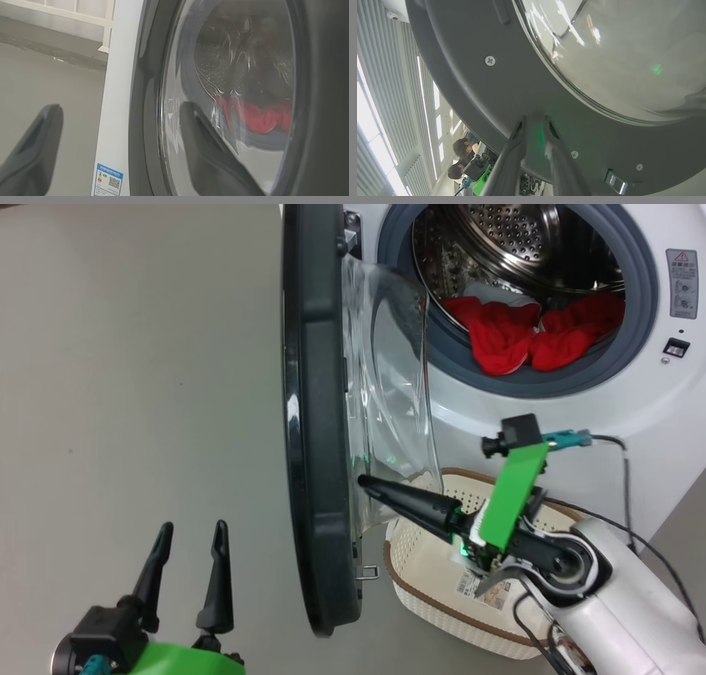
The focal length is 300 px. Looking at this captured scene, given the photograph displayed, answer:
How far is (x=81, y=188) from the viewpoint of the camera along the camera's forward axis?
0.78 meters

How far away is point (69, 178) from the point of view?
79.9 cm

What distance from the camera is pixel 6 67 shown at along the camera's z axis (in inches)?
48.11

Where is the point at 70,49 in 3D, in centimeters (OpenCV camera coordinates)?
(-49.3, -22.8, 132.8)

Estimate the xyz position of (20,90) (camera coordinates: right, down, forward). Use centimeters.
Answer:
(-61.1, -2.3, 109.6)

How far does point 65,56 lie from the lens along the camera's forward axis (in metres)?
1.34

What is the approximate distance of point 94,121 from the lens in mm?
1022

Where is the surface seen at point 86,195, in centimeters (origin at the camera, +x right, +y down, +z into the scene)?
(-22.9, 25.6, 76.4)

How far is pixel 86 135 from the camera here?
961mm

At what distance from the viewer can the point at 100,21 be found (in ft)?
4.21

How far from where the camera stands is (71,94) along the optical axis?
115.1cm

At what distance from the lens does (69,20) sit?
54.39 inches

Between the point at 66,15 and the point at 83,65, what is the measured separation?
253 millimetres
